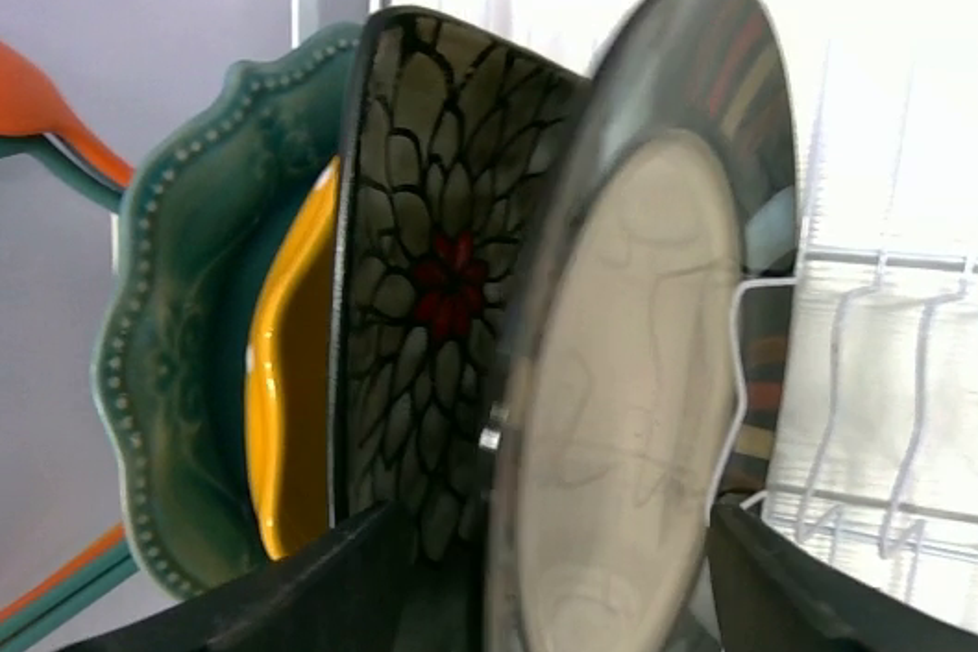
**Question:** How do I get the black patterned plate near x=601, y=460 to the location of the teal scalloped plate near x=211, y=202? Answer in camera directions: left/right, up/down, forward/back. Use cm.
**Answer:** left 9, up 6 and forward 1

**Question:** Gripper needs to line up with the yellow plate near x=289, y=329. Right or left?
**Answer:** left

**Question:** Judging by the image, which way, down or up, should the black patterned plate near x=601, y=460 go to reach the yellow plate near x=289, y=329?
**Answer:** up

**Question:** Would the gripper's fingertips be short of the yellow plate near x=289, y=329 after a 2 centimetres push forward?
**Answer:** yes

